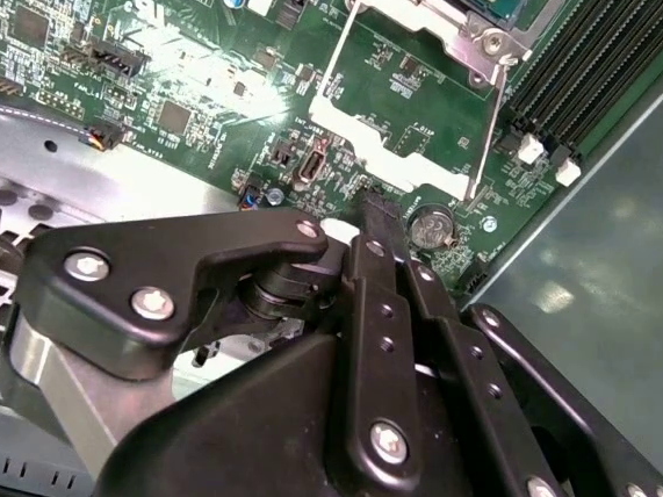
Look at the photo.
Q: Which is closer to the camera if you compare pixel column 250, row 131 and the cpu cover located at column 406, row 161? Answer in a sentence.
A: Comparing how far pixel column 250, row 131 and the cpu cover located at column 406, row 161 are from the camera, the nearer is the cpu cover located at column 406, row 161.
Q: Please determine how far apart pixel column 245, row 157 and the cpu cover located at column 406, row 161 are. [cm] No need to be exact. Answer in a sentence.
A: As the crow flies, pixel column 245, row 157 to the cpu cover located at column 406, row 161 is 8 centimeters.
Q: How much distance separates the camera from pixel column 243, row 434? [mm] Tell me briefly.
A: The depth of pixel column 243, row 434 is 62 millimeters.
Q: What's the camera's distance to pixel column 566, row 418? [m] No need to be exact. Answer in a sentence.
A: Along the camera's viewing axis, pixel column 566, row 418 is 0.10 meters out.
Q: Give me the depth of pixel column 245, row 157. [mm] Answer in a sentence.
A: The camera is separated from pixel column 245, row 157 by 199 millimeters.
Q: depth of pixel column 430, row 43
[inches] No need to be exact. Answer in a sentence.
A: In camera coordinates, pixel column 430, row 43 has a depth of 7 inches.
